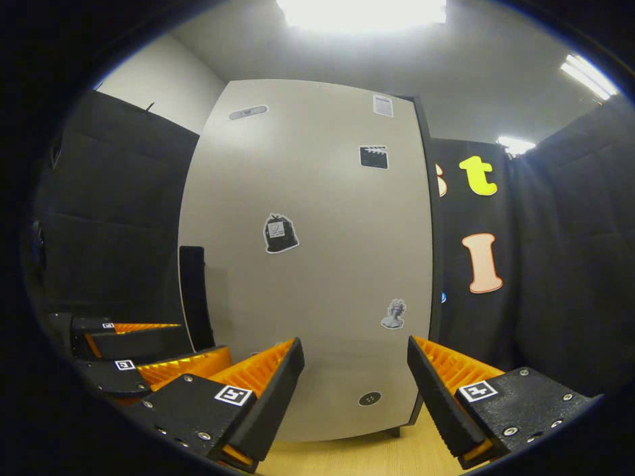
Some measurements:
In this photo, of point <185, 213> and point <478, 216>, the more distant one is point <478, 216>.
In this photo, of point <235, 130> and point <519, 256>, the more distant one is point <519, 256>.
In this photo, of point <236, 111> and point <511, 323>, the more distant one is point <511, 323>.
